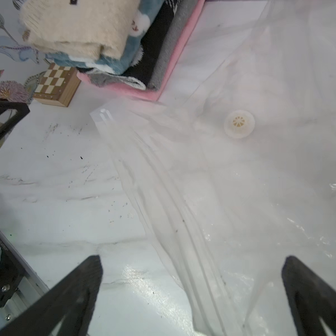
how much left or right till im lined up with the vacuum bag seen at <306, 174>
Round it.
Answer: Right: 17 cm
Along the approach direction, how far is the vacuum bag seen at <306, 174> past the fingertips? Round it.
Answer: 18 cm
